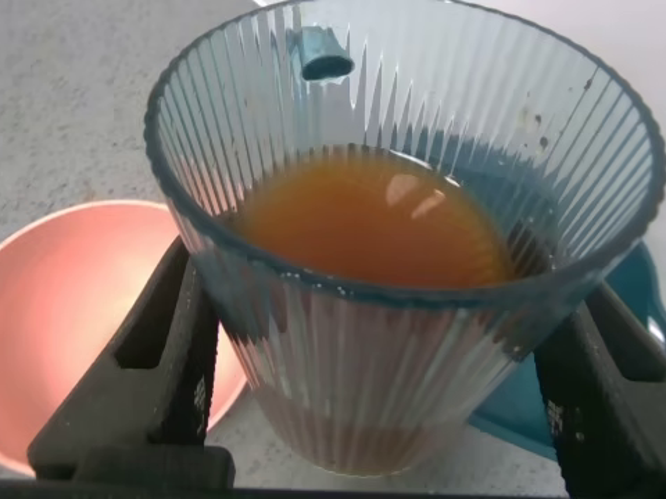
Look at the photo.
nearer the camera? the spot at (115, 326) or the spot at (236, 29) Answer: spot at (236, 29)
In this picture, how far from the camera is the spot at (296, 107) (inches)? Number only. Answer: 5.0
Given 2 in, is the spot at (490, 96) nearer the camera than that? Return a boolean. Answer: false
